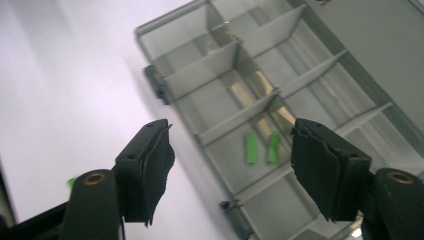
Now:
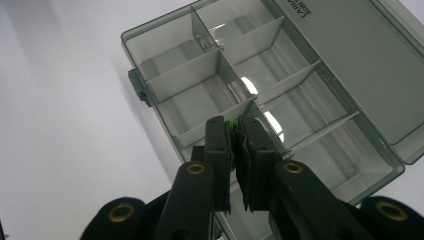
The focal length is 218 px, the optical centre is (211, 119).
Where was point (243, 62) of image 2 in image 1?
[261, 55]
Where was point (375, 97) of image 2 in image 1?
[402, 87]
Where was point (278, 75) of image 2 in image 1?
[297, 67]
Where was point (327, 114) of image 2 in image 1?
[351, 107]
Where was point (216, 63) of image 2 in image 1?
[234, 57]
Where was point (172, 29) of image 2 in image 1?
[186, 23]
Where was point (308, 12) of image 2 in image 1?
[328, 0]
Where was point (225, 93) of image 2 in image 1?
[243, 88]
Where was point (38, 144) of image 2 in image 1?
[53, 147]
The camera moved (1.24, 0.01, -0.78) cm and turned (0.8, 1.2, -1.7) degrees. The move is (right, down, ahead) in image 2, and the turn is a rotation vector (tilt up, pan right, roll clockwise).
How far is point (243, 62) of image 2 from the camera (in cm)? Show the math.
Match in image 1: (261, 55)
Lens distortion: small
Corrected for the turn = (261, 55) rotated by (-0.8, -1.2, 1.7) degrees = (258, 60)
Parallax in x = 258 - 243 = 15 px
Pixels from centre = 258 - 211 = 47 px
Depth = (focal length * move right - pixels from centre * move ahead) / parallax = (218 * 1.24 - 47 * (-0.78)) / 15 = (270.32 - (-36.66)) / 15 = 306.98 / 15 = 20.5 cm
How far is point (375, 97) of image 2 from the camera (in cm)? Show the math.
Match in image 1: (402, 87)
Lens distortion: small
Corrected for the turn = (402, 87) rotated by (-0.8, -1.2, 1.7) degrees = (395, 96)
Parallax in x = 395 - 375 = 20 px
Pixels from centre = 395 - 211 = 184 px
Depth = (focal length * move right - pixels from centre * move ahead) / parallax = (218 * 1.24 - 184 * (-0.78)) / 20 = (270.32 - (-143.52)) / 20 = 413.84 / 20 = 20.7 cm
